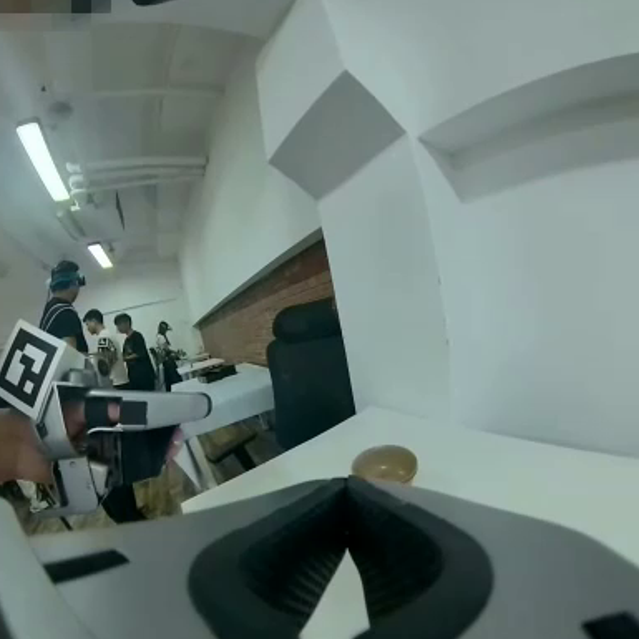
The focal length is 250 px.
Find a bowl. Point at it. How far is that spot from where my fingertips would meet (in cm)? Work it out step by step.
Where the fingertips would meet: pixel (332, 475), depth ~ 10.7 cm
Bowl: pixel (385, 465), depth ~ 45.7 cm
Forward = object depth - fingertip depth = 45.7 - 10.7 = 35.0 cm
Right of the fingertips ~ 8.0 cm
Down from the fingertips ~ 15.5 cm
Distance = sqrt(forward**2 + right**2 + down**2) = sqrt(35.0**2 + 8.0**2 + 15.5**2) = 39.1 cm
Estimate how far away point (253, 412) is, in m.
1.334
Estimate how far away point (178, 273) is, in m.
4.159
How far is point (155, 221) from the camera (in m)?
2.936
